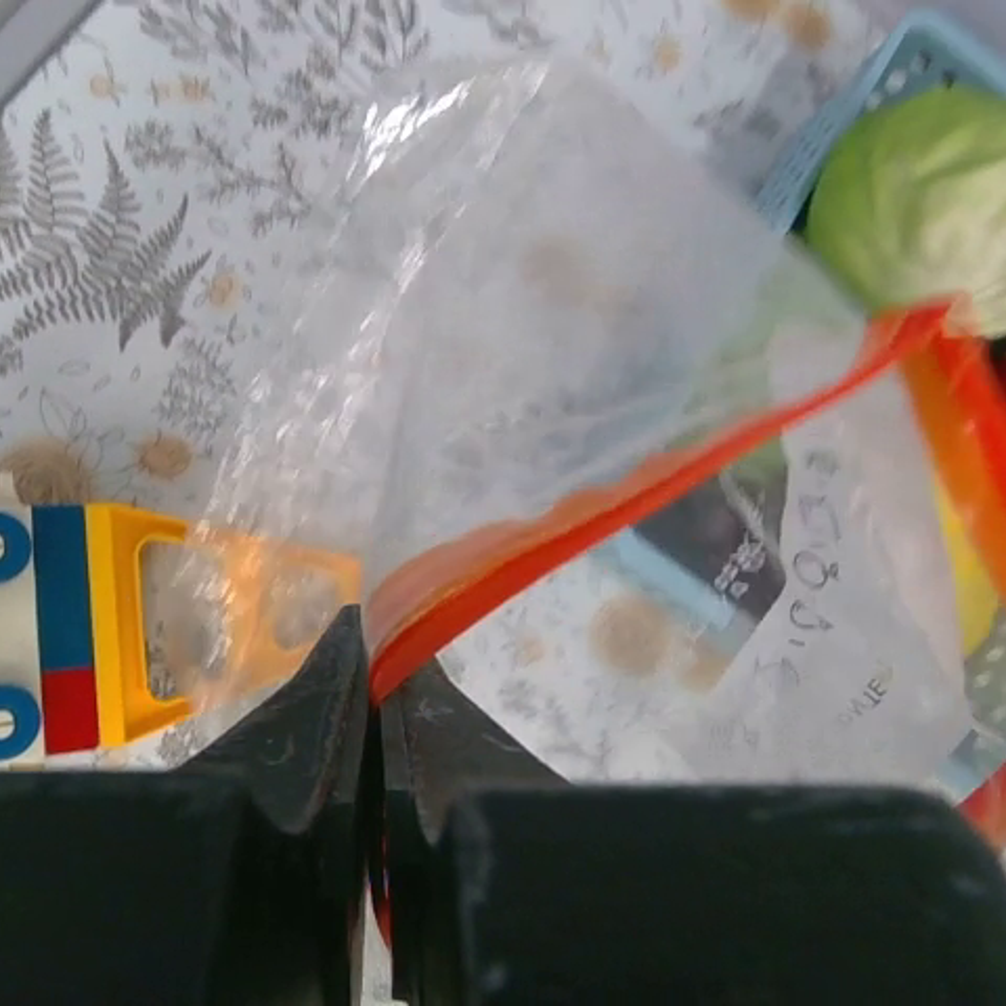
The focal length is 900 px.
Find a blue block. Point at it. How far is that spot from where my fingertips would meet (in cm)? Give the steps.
Where the fingertips would meet: pixel (376, 626), depth ≈ 14.9 cm
Blue block: pixel (61, 539), depth ≈ 34.8 cm
Forward = object depth - fingertip depth = 34.8 - 14.9 = 19.9 cm
Right of the fingertips ≈ -12.5 cm
Down from the fingertips ≈ -0.8 cm
Straight-line distance = sqrt(forward^2 + right^2 + down^2) = sqrt(19.9^2 + (-12.5)^2 + (-0.8)^2) = 23.5 cm
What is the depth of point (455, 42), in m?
0.446
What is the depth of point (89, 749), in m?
0.345
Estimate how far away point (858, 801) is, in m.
0.033
